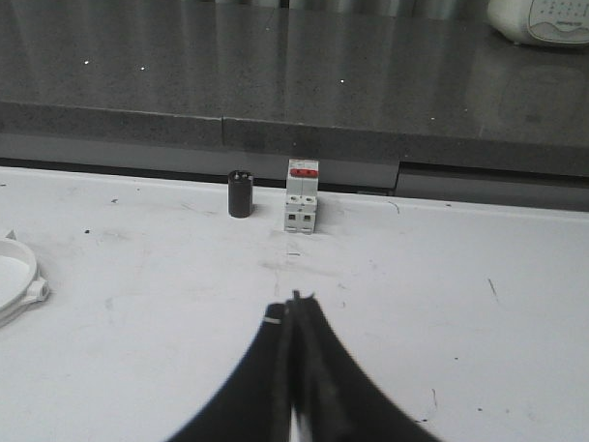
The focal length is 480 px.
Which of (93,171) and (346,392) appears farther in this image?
(93,171)

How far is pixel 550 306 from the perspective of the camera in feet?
1.592

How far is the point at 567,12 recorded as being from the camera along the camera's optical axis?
0.835 m

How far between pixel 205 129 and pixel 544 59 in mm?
630

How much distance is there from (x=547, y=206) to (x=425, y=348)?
32.3cm

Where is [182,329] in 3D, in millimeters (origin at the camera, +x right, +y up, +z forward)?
(-101, -98, 433)

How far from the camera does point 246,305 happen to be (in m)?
0.461

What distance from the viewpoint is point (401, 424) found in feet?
0.222

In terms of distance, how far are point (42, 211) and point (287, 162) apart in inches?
11.88

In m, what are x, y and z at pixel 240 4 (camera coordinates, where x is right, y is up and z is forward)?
(-0.123, 0.492, 1.072)

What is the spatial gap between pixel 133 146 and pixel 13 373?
0.317 metres

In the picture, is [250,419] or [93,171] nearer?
[250,419]

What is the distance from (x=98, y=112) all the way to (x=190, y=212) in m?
0.165

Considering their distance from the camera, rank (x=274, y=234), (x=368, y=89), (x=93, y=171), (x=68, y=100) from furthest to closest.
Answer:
(x=368, y=89)
(x=93, y=171)
(x=68, y=100)
(x=274, y=234)

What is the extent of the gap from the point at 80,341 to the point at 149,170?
280mm

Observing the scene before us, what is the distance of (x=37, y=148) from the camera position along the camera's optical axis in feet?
2.041

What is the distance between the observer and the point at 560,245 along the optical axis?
569mm

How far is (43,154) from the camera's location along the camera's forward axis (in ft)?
2.059

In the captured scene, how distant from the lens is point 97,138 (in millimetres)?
605

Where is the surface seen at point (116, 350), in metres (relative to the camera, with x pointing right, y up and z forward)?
(-0.152, -0.110, 0.409)

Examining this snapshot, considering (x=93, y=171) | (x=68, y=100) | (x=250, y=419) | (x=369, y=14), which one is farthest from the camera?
(x=369, y=14)

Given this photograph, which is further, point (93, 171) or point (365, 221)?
point (93, 171)

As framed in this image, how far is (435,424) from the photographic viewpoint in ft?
1.226
